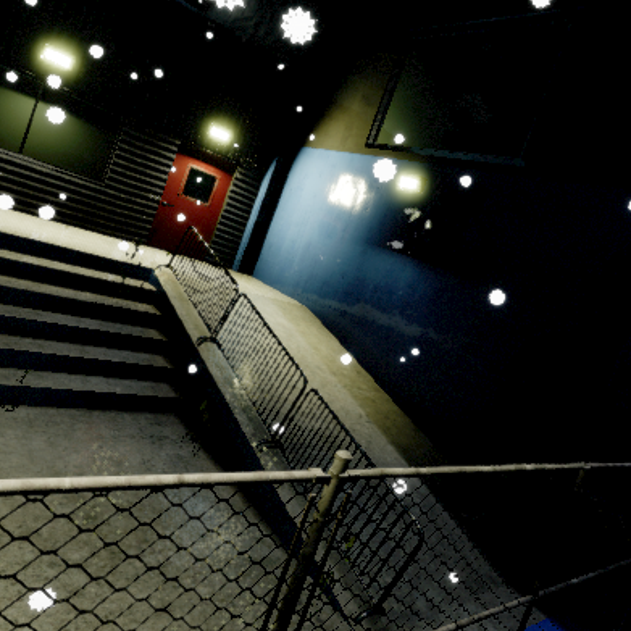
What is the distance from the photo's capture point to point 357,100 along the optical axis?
37.2 ft

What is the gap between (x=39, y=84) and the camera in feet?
31.9

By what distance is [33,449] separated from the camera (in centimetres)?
552

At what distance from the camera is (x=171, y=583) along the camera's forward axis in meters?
4.37

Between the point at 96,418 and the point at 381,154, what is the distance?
7221 mm

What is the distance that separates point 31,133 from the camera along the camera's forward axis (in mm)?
9926

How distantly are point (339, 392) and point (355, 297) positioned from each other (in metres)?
2.51

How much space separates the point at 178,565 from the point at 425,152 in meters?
7.85

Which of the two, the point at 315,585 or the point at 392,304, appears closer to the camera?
the point at 315,585

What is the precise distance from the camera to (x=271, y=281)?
12.6m

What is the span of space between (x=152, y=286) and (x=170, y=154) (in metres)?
3.85

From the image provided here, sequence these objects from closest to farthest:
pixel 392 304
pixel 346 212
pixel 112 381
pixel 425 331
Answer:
pixel 112 381 → pixel 425 331 → pixel 392 304 → pixel 346 212

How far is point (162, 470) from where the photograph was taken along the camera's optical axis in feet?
19.5

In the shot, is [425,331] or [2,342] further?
[425,331]

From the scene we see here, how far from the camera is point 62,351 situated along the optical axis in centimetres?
697

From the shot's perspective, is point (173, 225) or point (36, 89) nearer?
point (36, 89)

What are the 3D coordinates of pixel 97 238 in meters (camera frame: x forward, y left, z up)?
(10.46, 4.28, 1.60)

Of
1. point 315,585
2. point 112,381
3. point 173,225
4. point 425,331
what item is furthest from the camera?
point 173,225

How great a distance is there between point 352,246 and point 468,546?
610 centimetres

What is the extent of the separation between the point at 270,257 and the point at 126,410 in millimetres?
6521

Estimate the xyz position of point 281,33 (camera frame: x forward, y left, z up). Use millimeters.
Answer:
(13961, 920, 7963)

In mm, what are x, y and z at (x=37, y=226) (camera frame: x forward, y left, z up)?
(9276, 4817, 1607)

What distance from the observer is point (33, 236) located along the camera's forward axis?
823 centimetres
